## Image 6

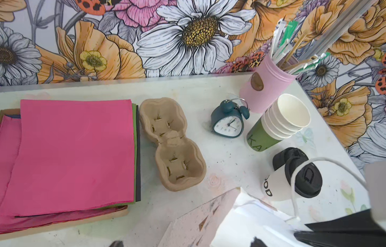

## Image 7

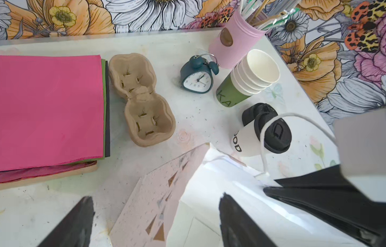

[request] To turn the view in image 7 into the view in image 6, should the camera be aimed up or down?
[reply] Up
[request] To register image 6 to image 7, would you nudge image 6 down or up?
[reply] Up
